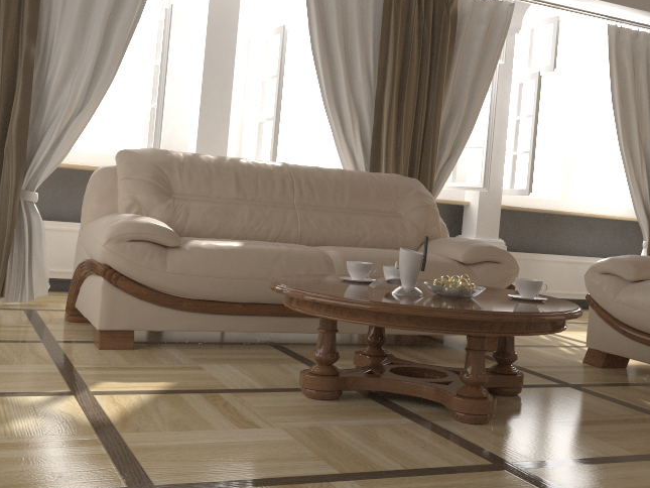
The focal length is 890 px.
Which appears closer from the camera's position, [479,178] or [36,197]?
[36,197]

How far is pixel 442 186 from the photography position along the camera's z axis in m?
5.99

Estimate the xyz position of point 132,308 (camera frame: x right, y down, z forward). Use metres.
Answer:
(-0.81, 0.27, 3.89)

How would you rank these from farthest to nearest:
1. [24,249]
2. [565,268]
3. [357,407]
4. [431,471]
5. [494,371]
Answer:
[565,268]
[24,249]
[494,371]
[357,407]
[431,471]

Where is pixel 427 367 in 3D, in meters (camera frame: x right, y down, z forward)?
(0.40, 0.48, 3.50)

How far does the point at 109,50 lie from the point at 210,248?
5.62 ft

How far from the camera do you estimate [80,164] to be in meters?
5.55

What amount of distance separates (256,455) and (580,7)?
503cm

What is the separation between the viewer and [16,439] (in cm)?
245

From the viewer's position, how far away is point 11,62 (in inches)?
193

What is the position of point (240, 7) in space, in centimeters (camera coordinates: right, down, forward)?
(-58, -161, 609)

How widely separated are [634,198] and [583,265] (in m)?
0.82

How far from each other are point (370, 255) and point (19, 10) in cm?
234

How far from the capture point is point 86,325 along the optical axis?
4485mm

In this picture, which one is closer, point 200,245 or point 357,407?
point 357,407

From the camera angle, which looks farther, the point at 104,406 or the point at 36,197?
the point at 36,197

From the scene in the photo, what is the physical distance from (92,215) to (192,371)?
1258 mm

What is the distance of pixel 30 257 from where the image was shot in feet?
16.7

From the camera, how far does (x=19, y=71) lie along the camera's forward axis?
493cm

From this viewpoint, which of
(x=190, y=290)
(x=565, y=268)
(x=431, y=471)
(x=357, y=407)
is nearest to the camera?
(x=431, y=471)

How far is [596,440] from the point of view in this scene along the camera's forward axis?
2.86 m

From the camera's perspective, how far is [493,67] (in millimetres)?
6037

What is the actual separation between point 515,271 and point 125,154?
207 cm
